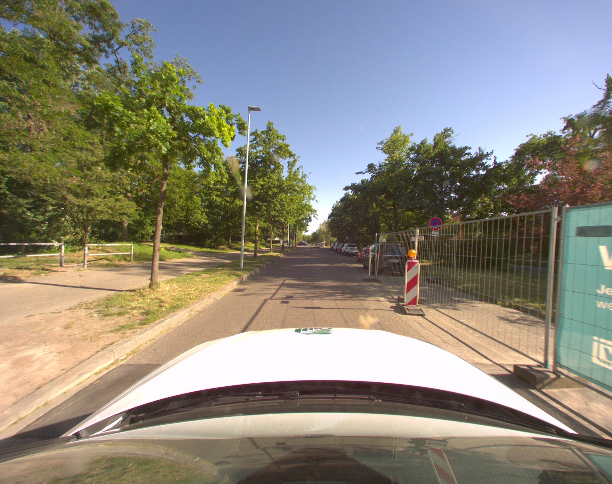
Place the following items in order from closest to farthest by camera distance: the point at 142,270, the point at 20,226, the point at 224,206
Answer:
the point at 142,270
the point at 20,226
the point at 224,206

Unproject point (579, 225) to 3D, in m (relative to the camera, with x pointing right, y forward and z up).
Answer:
(2.88, 2.45, 0.16)

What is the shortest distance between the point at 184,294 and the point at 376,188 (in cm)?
1616

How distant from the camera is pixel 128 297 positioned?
5.46 metres

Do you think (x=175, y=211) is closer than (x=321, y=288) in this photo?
No

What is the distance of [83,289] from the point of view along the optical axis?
6211mm

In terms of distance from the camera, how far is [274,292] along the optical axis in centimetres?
716

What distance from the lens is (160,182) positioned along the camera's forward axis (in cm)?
631

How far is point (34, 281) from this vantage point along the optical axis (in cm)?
669

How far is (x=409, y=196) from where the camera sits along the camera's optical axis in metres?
16.9

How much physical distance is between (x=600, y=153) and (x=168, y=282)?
1299 centimetres

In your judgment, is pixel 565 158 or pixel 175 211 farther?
pixel 175 211

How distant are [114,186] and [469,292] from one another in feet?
58.1

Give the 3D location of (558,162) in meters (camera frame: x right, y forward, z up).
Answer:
(7.43, 6.87, 2.32)

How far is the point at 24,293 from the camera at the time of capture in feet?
18.1

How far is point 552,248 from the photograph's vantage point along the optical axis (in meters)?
2.69

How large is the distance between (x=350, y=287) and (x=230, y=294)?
12.8ft

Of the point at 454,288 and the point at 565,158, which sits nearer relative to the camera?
the point at 565,158

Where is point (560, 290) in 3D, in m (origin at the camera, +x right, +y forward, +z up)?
(2.81, 2.57, -0.55)

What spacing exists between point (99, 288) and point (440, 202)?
69.8ft

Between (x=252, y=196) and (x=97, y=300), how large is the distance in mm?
13667

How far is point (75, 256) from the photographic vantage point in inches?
466

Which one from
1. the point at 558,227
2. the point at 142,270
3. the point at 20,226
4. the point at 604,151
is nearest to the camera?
the point at 558,227
